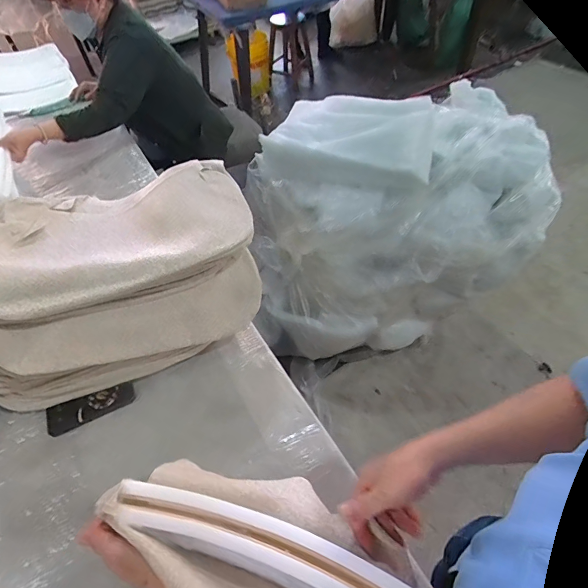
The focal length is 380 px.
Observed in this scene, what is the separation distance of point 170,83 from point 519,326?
1690 millimetres

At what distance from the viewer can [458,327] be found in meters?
1.530

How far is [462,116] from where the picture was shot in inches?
52.63

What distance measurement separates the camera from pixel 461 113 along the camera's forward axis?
1341mm

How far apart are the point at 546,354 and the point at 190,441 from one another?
4.817 feet

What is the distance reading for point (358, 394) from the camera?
149.6 centimetres

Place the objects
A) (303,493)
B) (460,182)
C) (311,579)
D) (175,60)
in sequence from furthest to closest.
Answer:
(175,60) > (460,182) > (303,493) > (311,579)

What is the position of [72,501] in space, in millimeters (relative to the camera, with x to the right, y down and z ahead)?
(-380, 355, 645)

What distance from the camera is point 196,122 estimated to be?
154.0 cm

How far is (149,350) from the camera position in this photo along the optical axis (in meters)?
0.688

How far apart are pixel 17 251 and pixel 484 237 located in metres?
1.237

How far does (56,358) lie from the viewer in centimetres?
61.6

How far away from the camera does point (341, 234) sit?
4.225 feet

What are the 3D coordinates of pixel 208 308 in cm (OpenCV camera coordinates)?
(-16.2, 2.8, 71.5)

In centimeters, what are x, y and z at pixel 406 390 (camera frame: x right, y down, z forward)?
(44.7, 38.5, 149.8)

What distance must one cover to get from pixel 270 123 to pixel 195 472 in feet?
8.608

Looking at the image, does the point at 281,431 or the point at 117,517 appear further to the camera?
the point at 281,431

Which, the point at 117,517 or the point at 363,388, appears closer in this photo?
the point at 117,517

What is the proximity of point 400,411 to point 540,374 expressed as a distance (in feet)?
1.901

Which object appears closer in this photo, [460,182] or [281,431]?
[281,431]

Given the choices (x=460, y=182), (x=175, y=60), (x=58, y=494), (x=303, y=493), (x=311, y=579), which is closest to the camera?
(x=311, y=579)

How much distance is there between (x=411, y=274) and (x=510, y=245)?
1.035 ft

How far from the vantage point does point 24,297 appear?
578mm
